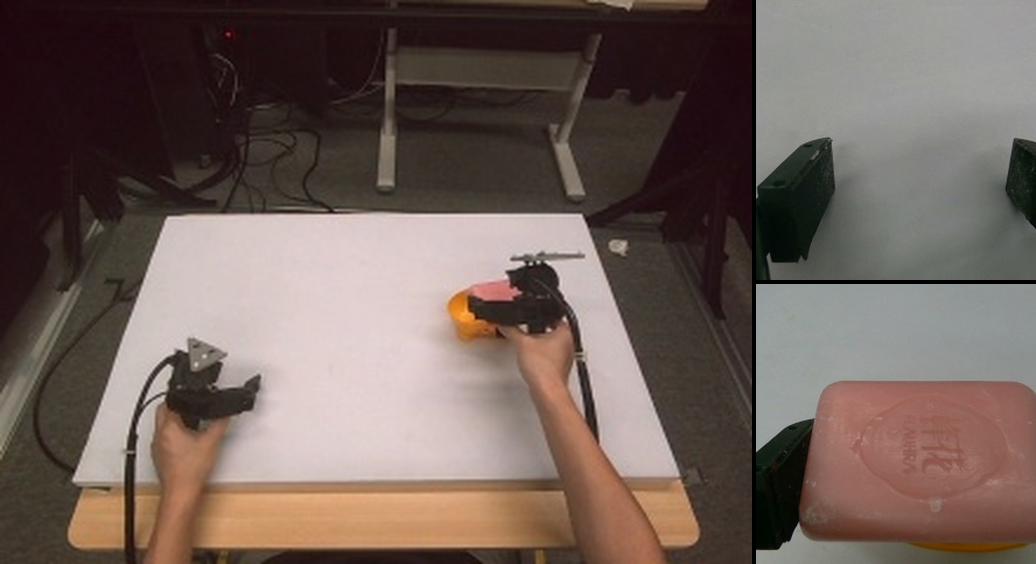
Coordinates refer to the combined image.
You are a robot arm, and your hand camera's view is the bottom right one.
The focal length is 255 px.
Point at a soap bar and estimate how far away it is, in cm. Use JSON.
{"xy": [932, 459], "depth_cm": 7.3}
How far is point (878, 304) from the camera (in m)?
0.260
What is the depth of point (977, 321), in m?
0.229
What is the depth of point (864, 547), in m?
0.160
